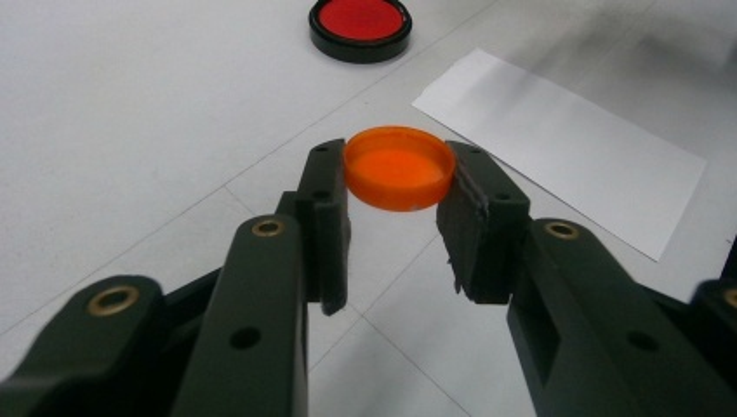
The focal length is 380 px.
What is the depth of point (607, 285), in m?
0.064
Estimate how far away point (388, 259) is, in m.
0.168
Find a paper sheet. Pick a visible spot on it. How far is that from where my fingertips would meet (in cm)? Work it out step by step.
Where the fingertips would meet: at (385, 192), depth: about 10.8 cm
Paper sheet: at (612, 169), depth: about 20.7 cm
Forward = object depth - fingertip depth = 20.7 - 10.8 = 9.9 cm
Right of the fingertips: about 13.0 cm
Down from the fingertips: about -1.7 cm
Straight-line distance = sqrt(forward^2 + right^2 + down^2) = sqrt(9.9^2 + 13.0^2 + (-1.7)^2) = 16.4 cm
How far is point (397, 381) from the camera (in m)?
0.140
